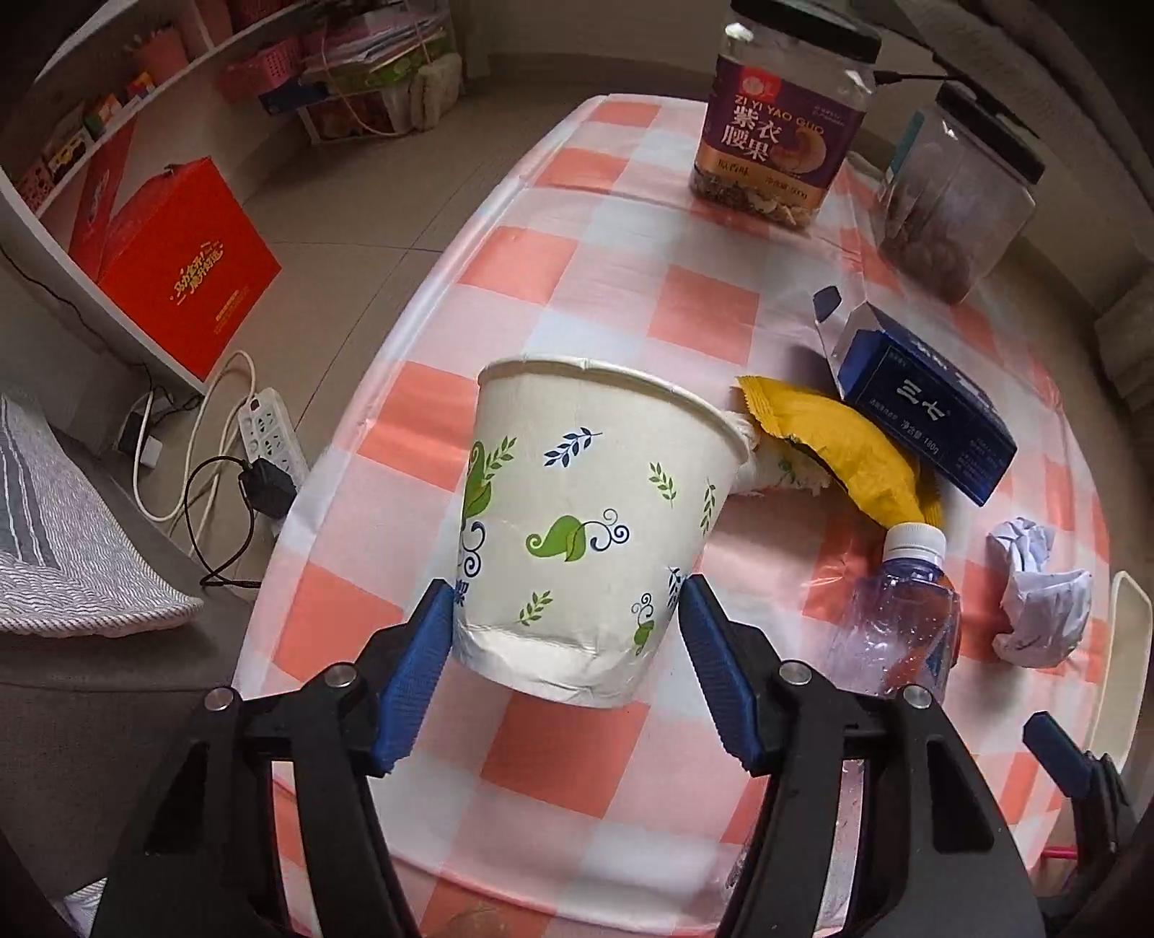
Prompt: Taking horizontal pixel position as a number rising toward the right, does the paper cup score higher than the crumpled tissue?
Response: no

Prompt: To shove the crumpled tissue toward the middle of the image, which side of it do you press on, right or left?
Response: right

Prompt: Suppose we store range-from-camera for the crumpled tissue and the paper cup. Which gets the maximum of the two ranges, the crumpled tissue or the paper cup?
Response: the crumpled tissue

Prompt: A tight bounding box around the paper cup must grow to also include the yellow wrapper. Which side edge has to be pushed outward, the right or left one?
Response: right

